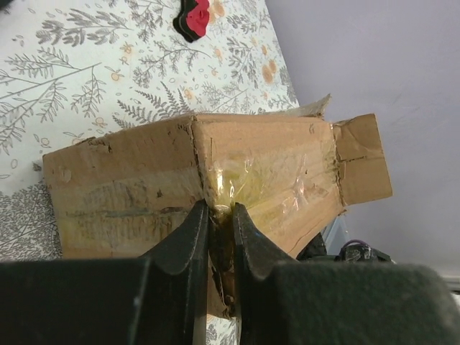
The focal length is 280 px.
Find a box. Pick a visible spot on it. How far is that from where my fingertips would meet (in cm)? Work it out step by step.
Where the fingertips would meet: at (221, 209), depth ≈ 14.9 cm
Box: at (123, 187), depth ≈ 16.0 cm
Forward = object depth - fingertip depth = 16.0 - 14.9 = 1.1 cm
Right of the fingertips ≈ -5.6 cm
Down from the fingertips ≈ -1.1 cm
Total distance = sqrt(forward^2 + right^2 + down^2) = sqrt(1.1^2 + (-5.6)^2 + (-1.1)^2) = 5.8 cm
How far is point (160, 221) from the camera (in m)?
0.149
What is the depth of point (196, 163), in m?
0.132
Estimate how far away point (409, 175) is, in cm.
66.8
